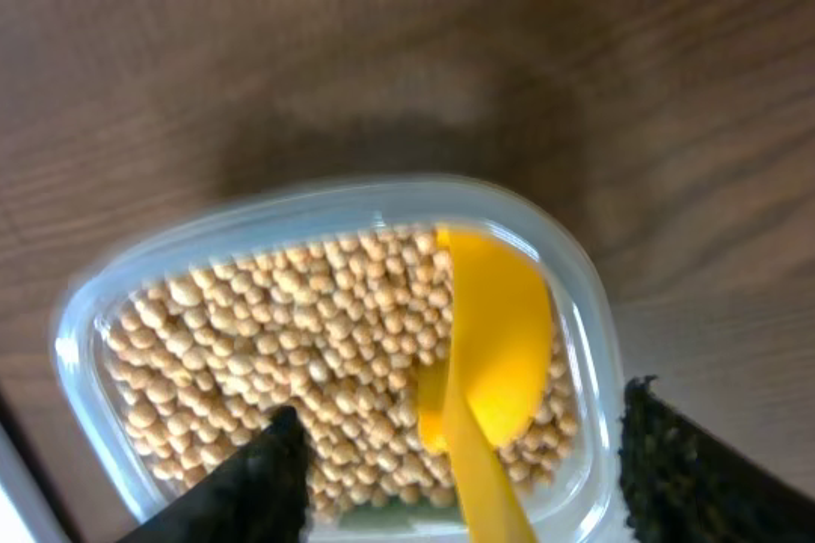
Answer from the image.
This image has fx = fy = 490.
| fingers to the yellow scoop forward along the gripper's pointing direction | 3.5 cm. |
| gripper lateral delta to the yellow scoop | Right 0.8 cm. |
